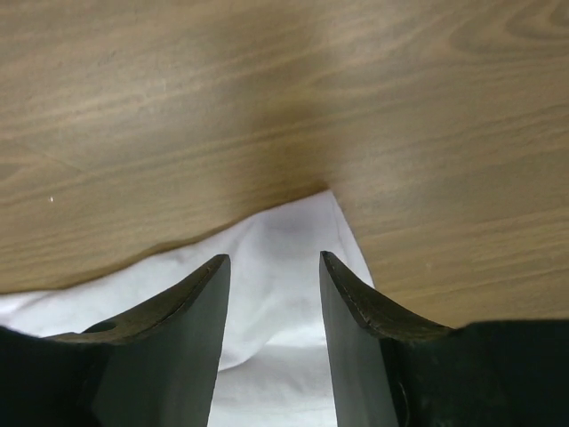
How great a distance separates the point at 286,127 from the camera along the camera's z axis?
0.16 meters

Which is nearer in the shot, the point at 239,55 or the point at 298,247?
the point at 239,55

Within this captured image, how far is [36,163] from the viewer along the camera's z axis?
0.542ft

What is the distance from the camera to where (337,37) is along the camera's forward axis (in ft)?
0.47

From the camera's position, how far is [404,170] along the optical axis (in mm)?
166

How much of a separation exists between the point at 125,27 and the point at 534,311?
0.25 metres

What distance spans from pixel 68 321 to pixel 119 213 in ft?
0.25

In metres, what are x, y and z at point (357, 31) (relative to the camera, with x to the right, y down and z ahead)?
(0.029, -0.076, 0.143)

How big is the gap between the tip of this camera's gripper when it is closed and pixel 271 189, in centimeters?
3.8

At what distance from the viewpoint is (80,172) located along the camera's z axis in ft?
0.55

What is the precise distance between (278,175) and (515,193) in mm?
116

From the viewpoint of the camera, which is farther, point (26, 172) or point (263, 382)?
point (263, 382)

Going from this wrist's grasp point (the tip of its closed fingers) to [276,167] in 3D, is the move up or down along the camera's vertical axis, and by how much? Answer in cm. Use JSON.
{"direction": "up", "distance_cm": 4.2}

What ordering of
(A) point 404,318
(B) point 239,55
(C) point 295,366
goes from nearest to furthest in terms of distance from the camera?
(A) point 404,318 → (B) point 239,55 → (C) point 295,366

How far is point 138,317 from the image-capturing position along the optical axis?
0.268 ft

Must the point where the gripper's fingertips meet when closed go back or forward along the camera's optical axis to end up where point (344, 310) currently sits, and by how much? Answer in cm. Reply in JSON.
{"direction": "back", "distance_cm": 6.0}

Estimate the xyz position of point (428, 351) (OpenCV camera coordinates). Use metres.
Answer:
(0.017, 0.017, 0.043)

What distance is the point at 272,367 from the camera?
8.48 inches

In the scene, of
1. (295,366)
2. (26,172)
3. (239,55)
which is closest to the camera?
(239,55)

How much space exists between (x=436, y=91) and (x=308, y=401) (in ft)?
0.64

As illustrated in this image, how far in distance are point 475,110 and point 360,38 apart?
61 millimetres

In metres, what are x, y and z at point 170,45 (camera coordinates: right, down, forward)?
(-0.048, -0.071, 0.145)

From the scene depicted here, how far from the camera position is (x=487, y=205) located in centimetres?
17.3

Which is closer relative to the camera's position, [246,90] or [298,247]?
[246,90]

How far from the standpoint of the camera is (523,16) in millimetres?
140

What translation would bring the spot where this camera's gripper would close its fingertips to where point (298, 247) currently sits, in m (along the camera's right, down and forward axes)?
(0.011, -0.003, 0.032)

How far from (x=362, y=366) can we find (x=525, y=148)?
5.75 inches
